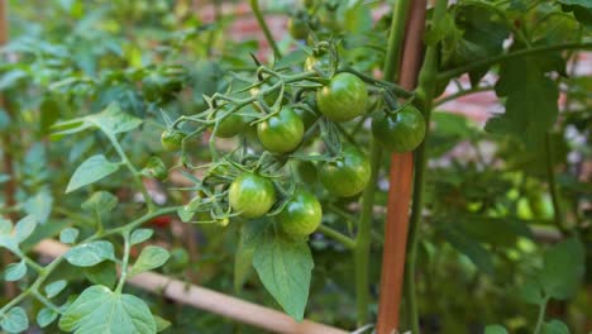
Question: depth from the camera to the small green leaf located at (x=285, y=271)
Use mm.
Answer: It's about 428 millimeters away.

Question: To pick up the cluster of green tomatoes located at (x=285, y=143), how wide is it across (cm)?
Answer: Around 10.7 centimeters, I'd say.

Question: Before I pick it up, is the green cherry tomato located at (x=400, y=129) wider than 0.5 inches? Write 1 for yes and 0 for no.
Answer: 1

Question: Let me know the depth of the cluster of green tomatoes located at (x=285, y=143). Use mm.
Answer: Close to 408 millimeters.

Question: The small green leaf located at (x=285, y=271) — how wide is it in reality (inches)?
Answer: I'd put it at 1.0 inches.

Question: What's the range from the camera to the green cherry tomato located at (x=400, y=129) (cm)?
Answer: 44.1 centimeters from the camera.

